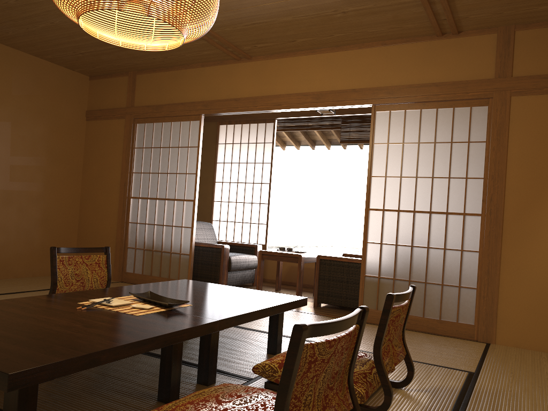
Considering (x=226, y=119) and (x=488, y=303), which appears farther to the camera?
(x=226, y=119)

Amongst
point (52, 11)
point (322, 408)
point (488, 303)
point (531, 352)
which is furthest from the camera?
point (52, 11)

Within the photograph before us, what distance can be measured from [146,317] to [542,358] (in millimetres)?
2788

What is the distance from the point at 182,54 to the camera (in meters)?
4.94

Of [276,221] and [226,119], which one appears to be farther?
[276,221]

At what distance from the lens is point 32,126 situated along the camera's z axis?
536 centimetres

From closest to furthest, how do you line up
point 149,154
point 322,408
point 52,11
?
1. point 322,408
2. point 52,11
3. point 149,154

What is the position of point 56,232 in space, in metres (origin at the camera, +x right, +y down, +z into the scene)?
(-2.62, 0.21, 5.71)

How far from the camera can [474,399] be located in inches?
94.4

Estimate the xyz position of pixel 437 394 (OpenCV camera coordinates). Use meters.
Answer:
(0.84, 0.92, 2.43)

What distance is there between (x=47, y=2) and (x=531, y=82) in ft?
12.9

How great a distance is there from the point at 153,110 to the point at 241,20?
187 centimetres

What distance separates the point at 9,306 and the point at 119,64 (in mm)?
3958

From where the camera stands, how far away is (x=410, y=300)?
246cm

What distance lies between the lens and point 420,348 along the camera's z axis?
337 cm

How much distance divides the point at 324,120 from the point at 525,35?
9.70ft

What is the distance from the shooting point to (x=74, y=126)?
5.85m

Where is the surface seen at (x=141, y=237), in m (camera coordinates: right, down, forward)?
(-2.45, 0.41, 8.79)

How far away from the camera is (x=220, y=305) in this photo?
253cm

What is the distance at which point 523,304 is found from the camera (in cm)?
361

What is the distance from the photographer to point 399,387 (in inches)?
97.2

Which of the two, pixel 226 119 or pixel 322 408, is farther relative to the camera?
pixel 226 119

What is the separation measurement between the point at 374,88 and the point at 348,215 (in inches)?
330
